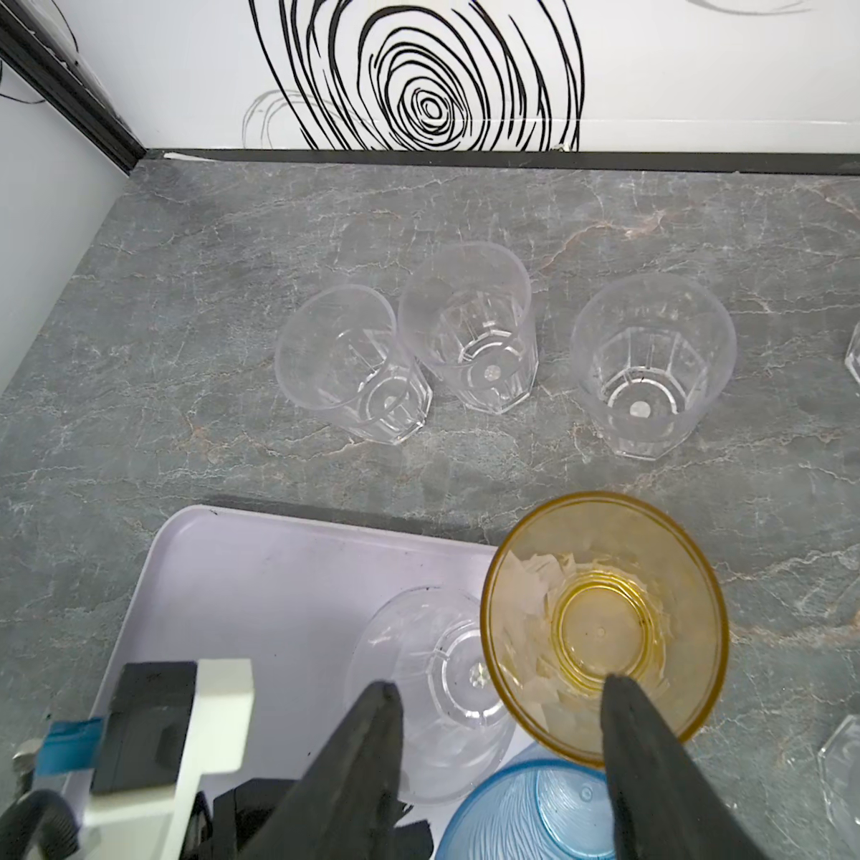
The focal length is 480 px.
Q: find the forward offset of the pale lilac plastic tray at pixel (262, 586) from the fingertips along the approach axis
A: 20.5 cm
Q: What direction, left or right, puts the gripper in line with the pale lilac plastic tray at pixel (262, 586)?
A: left
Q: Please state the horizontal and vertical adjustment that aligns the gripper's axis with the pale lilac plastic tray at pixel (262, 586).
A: left 16.8 cm, down 16.8 cm
